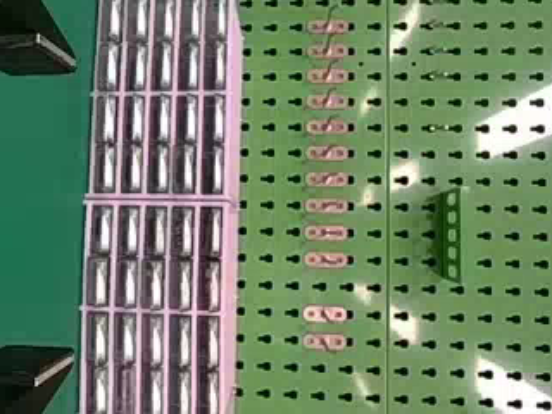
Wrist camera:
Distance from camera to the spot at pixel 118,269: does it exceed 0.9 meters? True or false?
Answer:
false
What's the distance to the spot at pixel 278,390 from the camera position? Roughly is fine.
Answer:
0.68 meters
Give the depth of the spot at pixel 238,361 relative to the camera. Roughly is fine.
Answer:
0.69 meters
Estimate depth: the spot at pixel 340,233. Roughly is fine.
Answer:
0.70 meters
